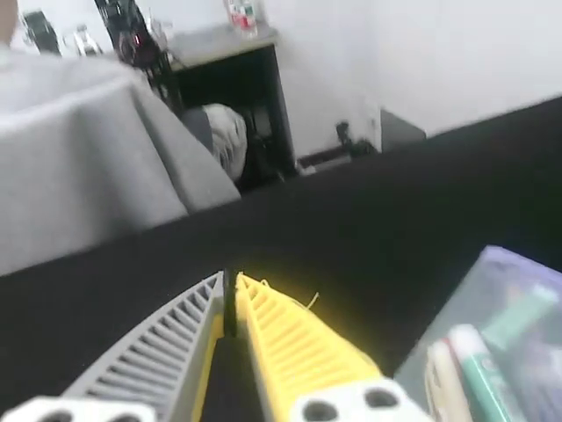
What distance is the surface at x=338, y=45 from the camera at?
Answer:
~152.7cm
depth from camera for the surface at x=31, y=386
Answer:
~34.9cm
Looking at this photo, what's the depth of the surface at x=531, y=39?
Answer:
~85.0cm
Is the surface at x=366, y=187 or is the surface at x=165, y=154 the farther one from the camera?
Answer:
the surface at x=165, y=154
